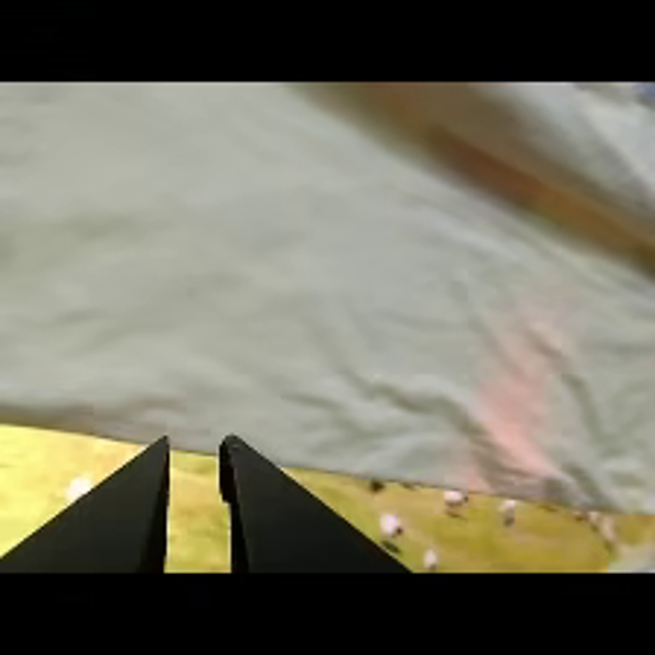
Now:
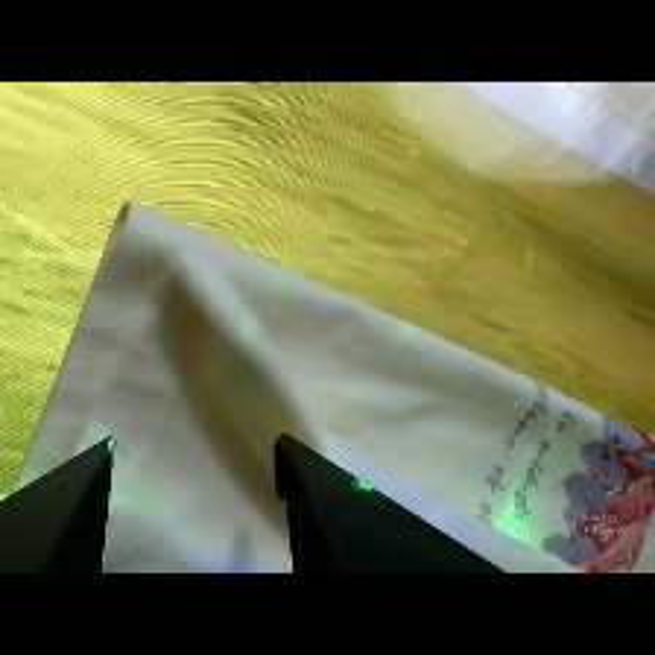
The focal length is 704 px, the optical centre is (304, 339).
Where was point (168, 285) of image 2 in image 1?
out of view
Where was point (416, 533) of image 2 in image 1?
on the gripper
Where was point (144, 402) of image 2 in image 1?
out of view
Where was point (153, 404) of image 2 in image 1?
out of view
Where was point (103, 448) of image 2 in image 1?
on the gripper
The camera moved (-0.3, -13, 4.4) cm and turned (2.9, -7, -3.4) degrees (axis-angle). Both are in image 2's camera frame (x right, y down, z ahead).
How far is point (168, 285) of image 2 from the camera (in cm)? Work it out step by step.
Match in image 1: out of view, so can't triangulate
Depth ~ 20.1 cm
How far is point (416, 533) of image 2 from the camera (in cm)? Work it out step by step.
Match in image 1: it moves with the camera, so can't triangulate
Depth ~ 11.3 cm
